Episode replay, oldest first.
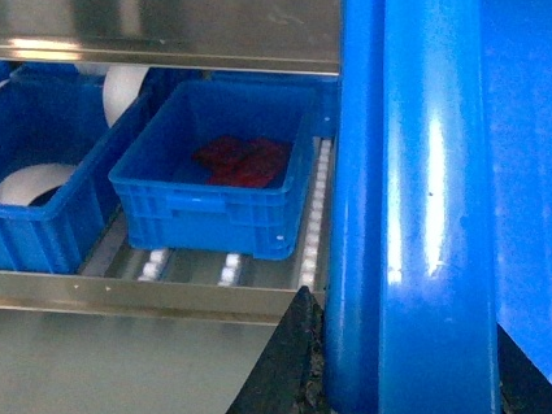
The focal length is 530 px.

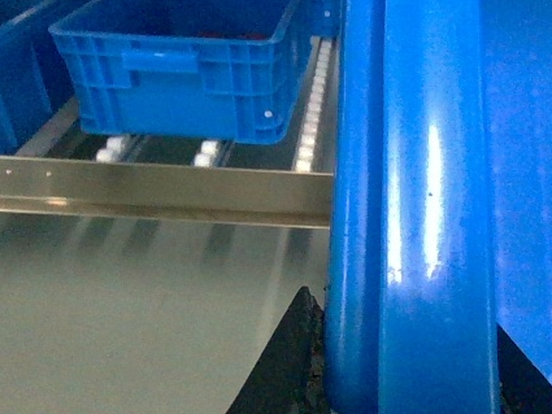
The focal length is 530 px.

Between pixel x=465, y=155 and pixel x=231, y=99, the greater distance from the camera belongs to pixel x=231, y=99.
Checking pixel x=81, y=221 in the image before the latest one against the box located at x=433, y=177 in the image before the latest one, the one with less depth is the box located at x=433, y=177 in the image before the latest one.
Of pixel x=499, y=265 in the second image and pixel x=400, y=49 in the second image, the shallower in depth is pixel x=400, y=49 in the second image.
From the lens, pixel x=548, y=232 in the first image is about 8.7 inches away.
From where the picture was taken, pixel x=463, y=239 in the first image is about 2.8 inches away.
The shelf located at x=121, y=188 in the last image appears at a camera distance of 30.7 inches.
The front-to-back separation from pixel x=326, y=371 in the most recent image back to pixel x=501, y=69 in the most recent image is 6.9 inches.
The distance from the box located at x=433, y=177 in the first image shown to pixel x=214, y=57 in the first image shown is 18.6 inches.
